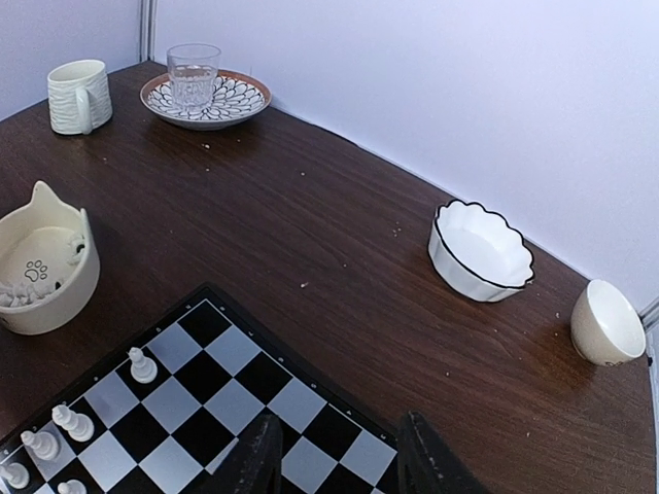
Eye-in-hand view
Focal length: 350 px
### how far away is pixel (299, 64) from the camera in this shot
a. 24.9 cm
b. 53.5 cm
b

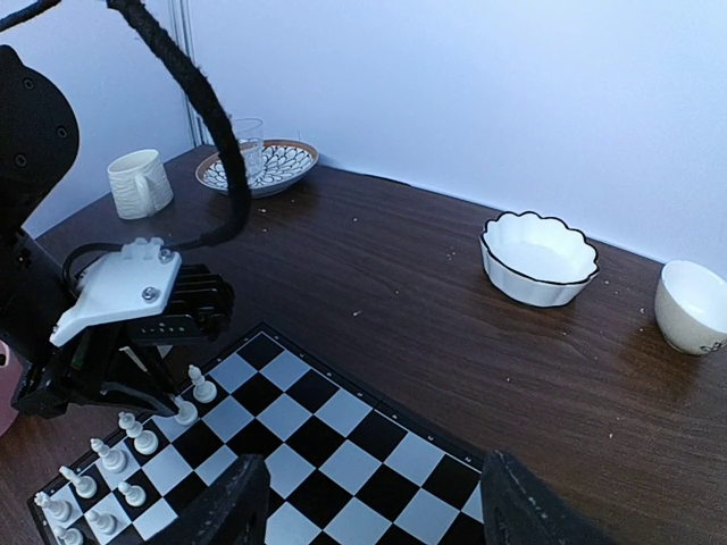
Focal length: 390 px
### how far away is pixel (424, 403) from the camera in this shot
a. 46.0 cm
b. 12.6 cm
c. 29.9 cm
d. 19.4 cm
c

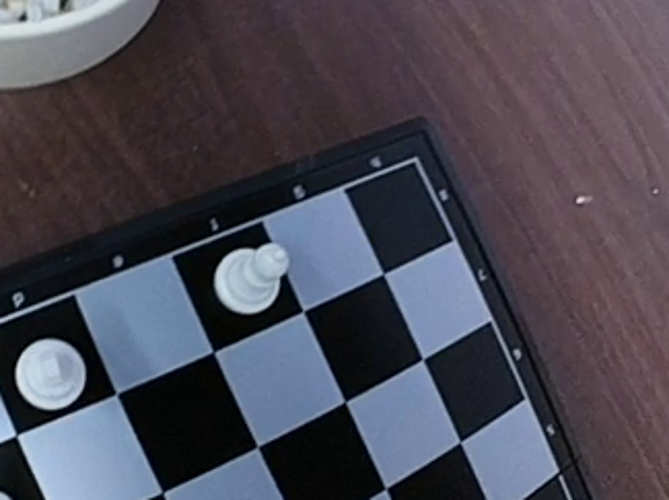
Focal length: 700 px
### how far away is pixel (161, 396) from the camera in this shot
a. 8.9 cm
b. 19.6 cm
b

